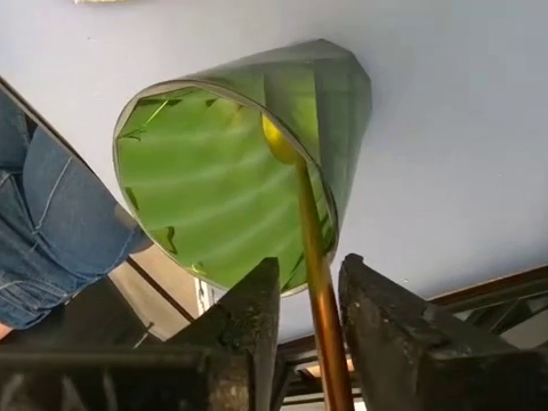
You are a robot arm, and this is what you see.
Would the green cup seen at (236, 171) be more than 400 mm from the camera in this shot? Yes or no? No
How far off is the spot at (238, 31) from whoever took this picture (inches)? 8.0 in
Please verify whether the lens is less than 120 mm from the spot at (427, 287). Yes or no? No
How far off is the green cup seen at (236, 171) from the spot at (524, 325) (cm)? 17.1 cm
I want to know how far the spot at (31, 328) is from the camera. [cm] 61.3 cm
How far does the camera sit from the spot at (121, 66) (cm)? 25.0 cm
